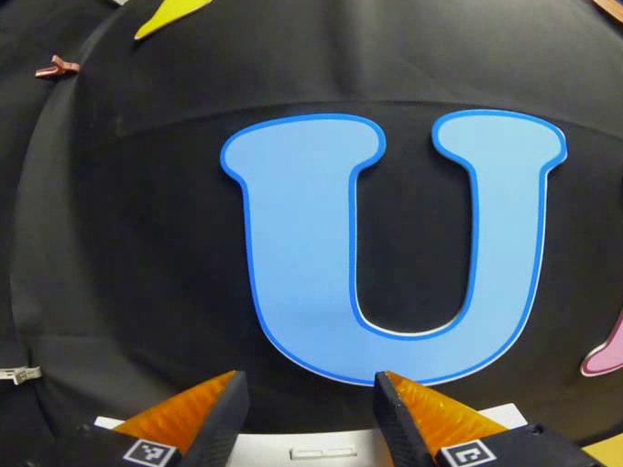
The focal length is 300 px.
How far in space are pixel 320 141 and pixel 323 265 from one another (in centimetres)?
13.1

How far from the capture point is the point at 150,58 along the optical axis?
1.063 ft

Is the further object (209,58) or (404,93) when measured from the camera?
(209,58)

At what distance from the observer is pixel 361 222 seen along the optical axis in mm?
257

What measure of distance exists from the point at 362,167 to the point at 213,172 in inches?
6.70

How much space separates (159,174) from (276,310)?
9.91 inches

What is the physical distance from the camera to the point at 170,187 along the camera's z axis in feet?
1.12

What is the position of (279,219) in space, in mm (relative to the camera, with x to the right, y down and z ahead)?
(-30, -16, 278)

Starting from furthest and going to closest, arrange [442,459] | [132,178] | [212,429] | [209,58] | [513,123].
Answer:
[132,178] → [209,58] → [513,123] → [212,429] → [442,459]

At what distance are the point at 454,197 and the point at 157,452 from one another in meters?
0.28

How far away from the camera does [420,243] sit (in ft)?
0.81

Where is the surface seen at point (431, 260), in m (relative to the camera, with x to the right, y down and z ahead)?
(0.108, 0.026, 0.246)

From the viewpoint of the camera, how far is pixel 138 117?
0.35 meters

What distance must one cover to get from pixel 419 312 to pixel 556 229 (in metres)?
0.17

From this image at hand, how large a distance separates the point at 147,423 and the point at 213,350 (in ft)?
0.99

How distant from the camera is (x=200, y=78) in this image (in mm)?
309

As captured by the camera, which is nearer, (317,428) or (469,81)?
(469,81)

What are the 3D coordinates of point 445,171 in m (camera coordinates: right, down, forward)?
(0.118, -0.064, 0.235)

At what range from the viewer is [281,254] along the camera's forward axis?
0.916ft

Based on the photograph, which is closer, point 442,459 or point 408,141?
point 442,459

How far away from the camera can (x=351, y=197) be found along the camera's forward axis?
0.25 meters

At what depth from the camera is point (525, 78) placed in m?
0.19

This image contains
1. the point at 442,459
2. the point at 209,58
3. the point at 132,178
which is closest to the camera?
the point at 442,459
